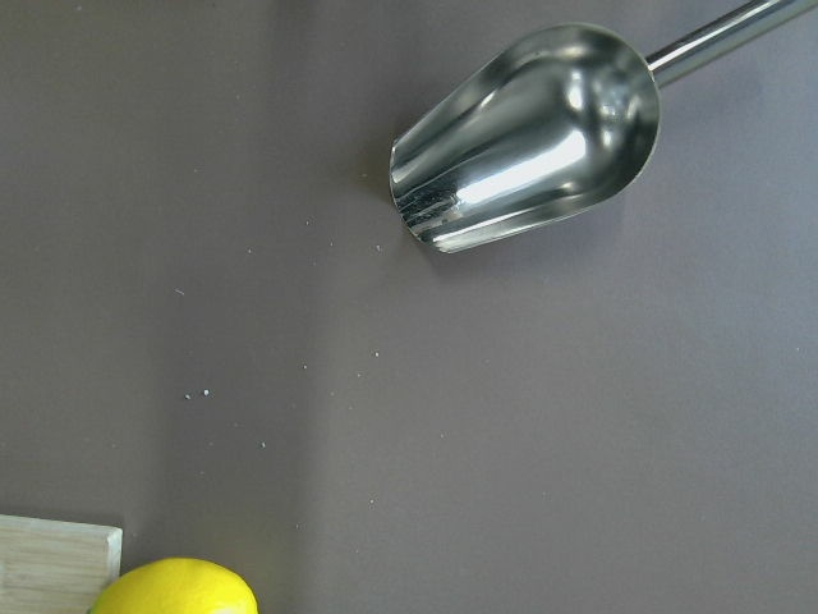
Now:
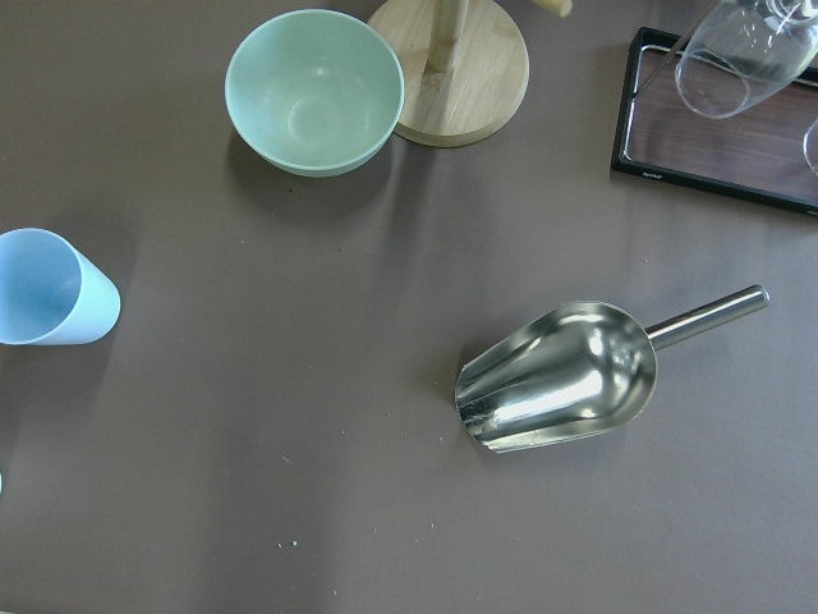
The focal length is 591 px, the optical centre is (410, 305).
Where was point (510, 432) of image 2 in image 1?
[465, 225]
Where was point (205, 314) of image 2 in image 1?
[45, 114]
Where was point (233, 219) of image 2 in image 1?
out of view
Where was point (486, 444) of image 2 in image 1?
[435, 245]
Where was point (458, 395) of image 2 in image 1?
[393, 185]
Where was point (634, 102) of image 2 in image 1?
out of view
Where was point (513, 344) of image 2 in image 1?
[458, 104]
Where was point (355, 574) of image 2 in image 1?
[287, 421]
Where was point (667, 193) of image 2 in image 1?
out of view
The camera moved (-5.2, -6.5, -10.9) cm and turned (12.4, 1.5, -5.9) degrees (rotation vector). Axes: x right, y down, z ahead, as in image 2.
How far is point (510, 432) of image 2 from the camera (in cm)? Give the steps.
In image 1: (465, 225)
Lens distortion: small
Without the rotation = (465, 225) rotated by (-12.4, -1.5, 5.9) degrees = (450, 359)
Parallax in y = 359 - 432 = -73 px
Pixels from centre = 359 - 305 = 54 px
Depth = (focal length * move down - pixels from centre * move ahead) / parallax = (591 * (-6.5) - 54 * (-10.9)) / (-73) = (-3841.5 - (-588.6)) / (-73) = -3252.9 / (-73) = 44.6 cm
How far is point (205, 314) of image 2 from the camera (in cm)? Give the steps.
In image 1: (45, 114)
Lens distortion: small
Without the rotation = (45, 114) rotated by (-12.4, -1.5, 5.9) degrees = (57, 211)
Parallax in x = 57 - 205 = -148 px
Pixels from centre = 57 - 410 = -353 px
Depth = (focal length * move right - pixels from centre * move ahead) / parallax = (591 * (-5.2) - (-353) * (-10.9)) / (-148) = (-3073.2 - 3847.7) / (-148) = -6920.9 / (-148) = 46.8 cm
